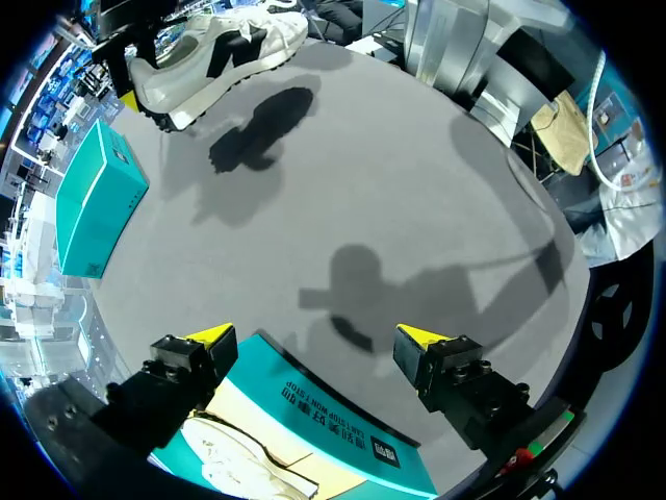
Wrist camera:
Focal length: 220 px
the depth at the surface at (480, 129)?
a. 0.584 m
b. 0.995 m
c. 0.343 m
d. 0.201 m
c
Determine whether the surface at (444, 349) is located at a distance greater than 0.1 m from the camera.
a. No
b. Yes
a
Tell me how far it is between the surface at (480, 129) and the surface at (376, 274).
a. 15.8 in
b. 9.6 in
a
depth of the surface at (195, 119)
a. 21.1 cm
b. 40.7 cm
a
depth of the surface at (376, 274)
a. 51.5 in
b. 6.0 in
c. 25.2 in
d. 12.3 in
d
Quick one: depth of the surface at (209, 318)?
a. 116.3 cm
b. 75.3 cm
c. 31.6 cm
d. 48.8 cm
c
